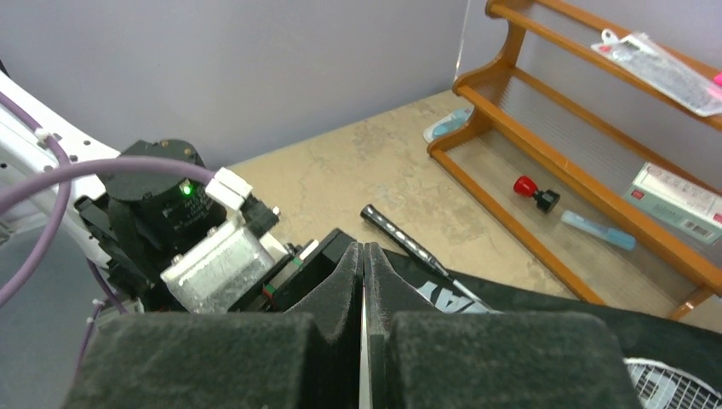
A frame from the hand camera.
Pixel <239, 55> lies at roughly 0.673 metres from the camera.
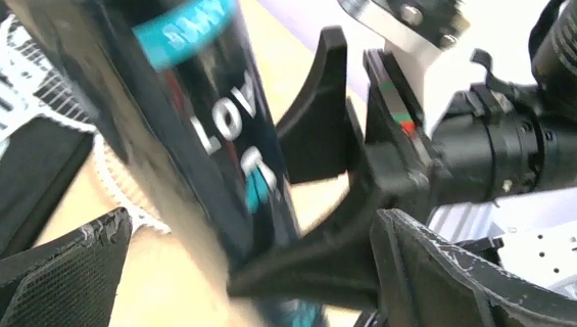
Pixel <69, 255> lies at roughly 0.103 metres from the camera.
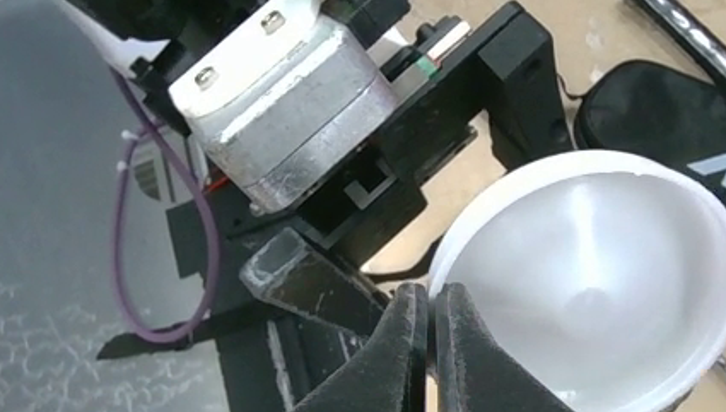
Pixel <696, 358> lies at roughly 0.154 metres from the camera.
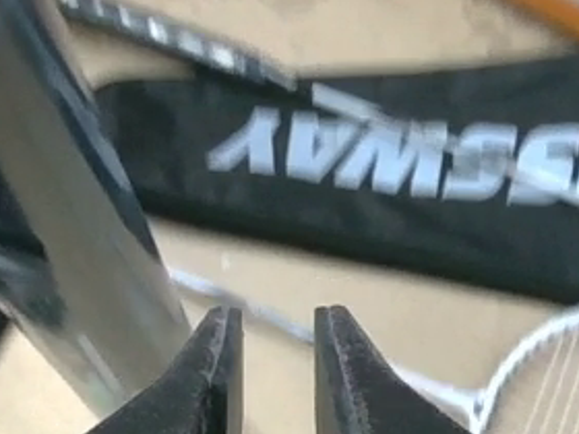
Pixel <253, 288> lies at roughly 0.567 metres from the camera.
